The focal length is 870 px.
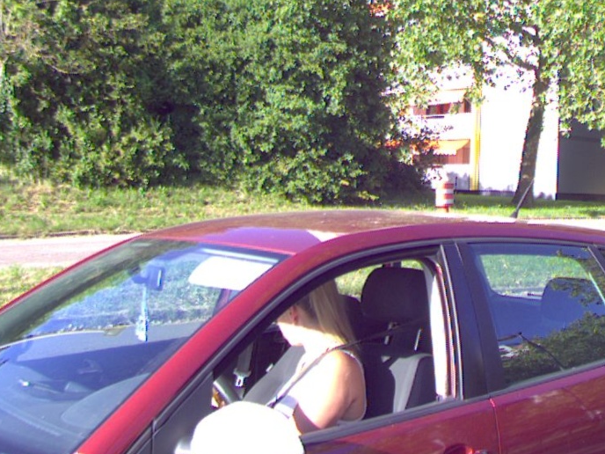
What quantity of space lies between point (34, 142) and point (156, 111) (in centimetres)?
536

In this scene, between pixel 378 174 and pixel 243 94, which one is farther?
pixel 378 174

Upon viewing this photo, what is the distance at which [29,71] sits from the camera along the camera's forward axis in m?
19.8

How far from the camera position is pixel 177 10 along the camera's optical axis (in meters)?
22.8

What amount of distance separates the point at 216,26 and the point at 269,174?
399 cm

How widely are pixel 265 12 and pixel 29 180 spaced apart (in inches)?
287

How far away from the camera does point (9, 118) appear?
19997 millimetres

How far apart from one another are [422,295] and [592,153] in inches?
1759

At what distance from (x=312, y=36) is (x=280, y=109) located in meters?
2.01

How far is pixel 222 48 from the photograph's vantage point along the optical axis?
2230cm

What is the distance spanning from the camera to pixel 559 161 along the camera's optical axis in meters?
43.9

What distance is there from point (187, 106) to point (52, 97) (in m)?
3.58

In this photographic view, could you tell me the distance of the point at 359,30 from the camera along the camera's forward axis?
2421 centimetres

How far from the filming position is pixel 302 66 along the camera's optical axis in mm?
22353

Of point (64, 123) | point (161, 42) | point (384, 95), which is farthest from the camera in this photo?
point (384, 95)

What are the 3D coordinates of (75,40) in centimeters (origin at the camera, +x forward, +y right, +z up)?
(2165, -552, 440)

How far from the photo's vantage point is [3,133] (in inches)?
786

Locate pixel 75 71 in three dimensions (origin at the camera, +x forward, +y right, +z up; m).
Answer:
(21.29, -5.42, 3.59)

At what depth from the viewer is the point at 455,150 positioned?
47.2m

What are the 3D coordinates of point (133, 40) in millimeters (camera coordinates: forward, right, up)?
(21861, -4161, 4435)

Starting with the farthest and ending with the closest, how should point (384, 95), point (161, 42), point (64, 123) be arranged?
point (384, 95) → point (161, 42) → point (64, 123)

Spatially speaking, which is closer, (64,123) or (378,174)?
(64,123)
